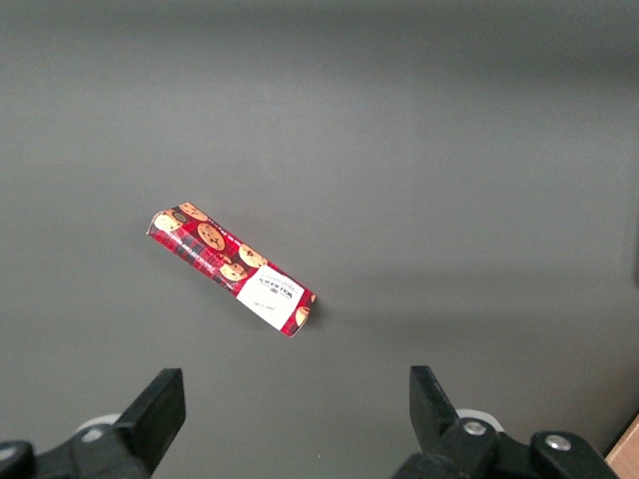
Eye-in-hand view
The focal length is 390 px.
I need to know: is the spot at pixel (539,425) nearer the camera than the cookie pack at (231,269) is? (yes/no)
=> no
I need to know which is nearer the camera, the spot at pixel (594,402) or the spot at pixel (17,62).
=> spot at pixel (17,62)
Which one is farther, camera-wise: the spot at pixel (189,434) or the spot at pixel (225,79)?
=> spot at pixel (189,434)
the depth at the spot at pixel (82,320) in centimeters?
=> 57.4
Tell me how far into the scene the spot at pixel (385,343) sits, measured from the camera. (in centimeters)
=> 58.3
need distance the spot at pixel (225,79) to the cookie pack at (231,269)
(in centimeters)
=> 25.6
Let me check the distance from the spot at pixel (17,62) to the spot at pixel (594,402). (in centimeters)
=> 97.0
